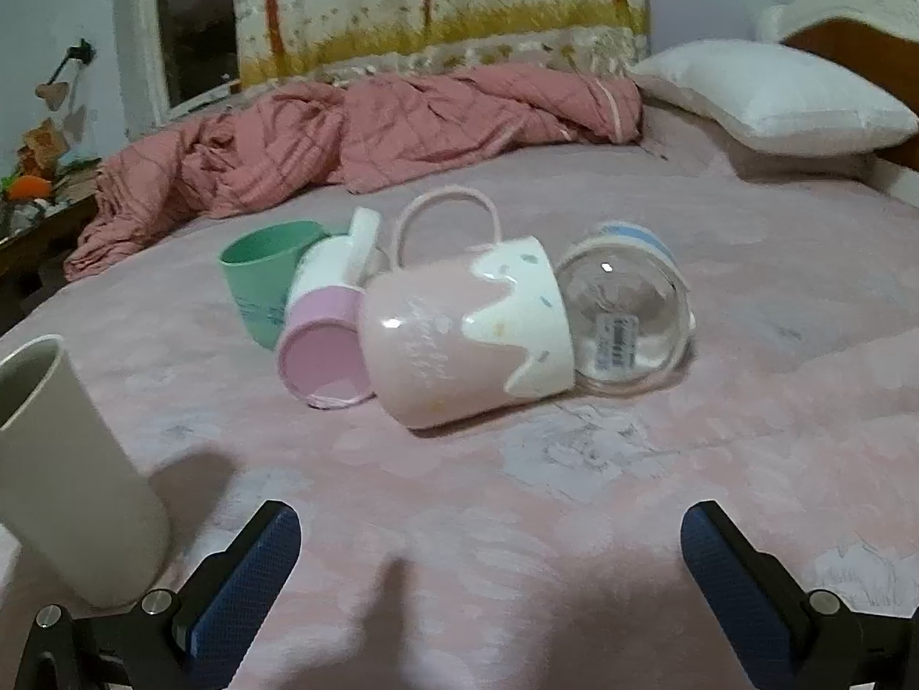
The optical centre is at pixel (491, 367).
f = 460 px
Using the camera axes x forward, y left, z up, what are the x, y, z coordinates of the green cup in mm? (298, 171, 78)
Can you work out the 3D position of the white-and-pink mug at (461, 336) relative to the camera? Please use x forward, y left, z up and give the numbers in mm. (198, 13, 14)
